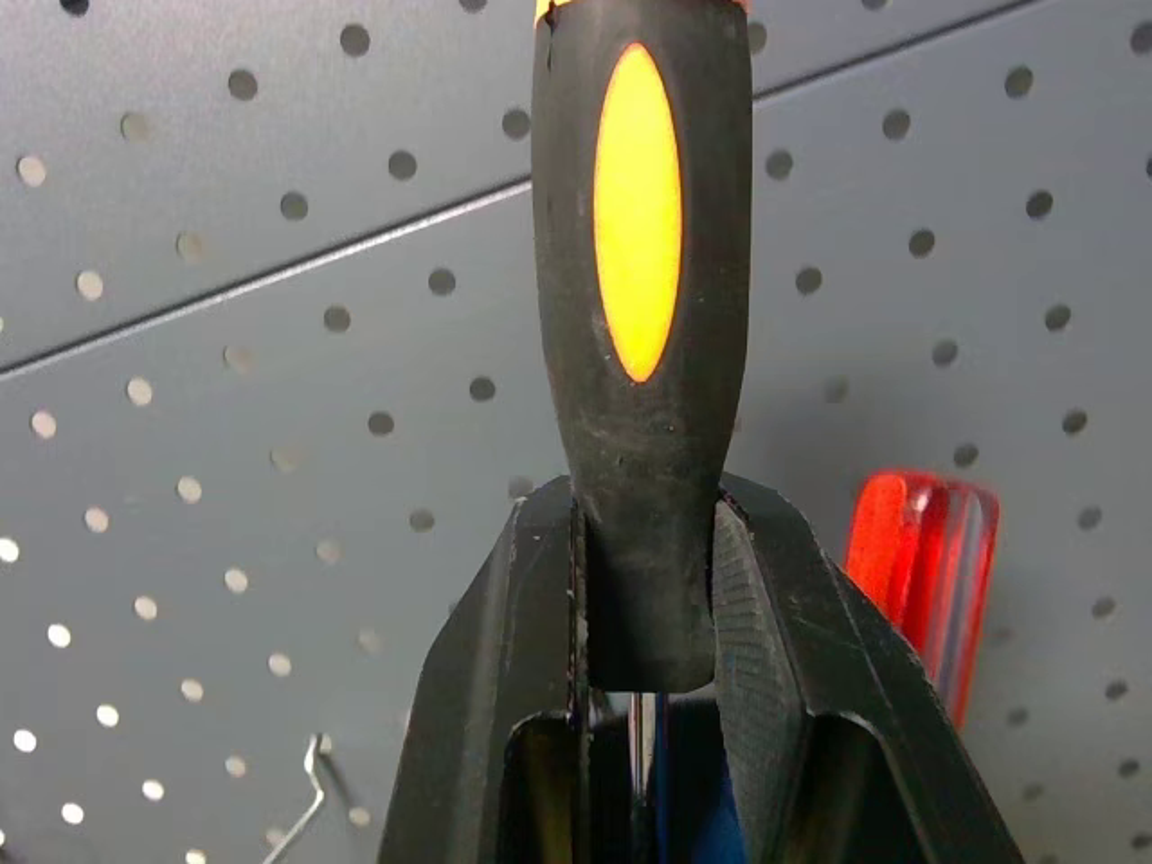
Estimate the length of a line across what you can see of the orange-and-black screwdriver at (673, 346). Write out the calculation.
Real size ≈ 2.3 cm
Opposite edges: (544, 346), (744, 346)
Apparent size = 744 - 544 = 200 px
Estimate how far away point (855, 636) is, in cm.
6.6
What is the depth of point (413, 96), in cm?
16.1
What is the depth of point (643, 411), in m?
0.076
